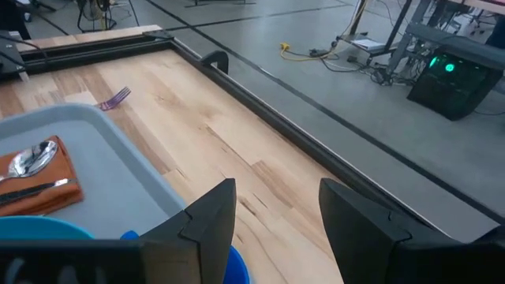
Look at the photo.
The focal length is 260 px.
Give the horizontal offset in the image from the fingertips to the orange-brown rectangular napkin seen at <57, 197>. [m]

0.240 metres left

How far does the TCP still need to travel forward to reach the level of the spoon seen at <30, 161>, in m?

0.200 metres

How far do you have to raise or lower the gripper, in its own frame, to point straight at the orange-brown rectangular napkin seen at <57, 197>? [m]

0.107 metres down

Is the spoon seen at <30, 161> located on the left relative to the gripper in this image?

yep

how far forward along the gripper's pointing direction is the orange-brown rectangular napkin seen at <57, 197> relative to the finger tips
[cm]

15.9 centimetres

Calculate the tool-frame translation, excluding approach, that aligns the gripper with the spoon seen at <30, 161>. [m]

0.296 metres left, then 0.079 metres down

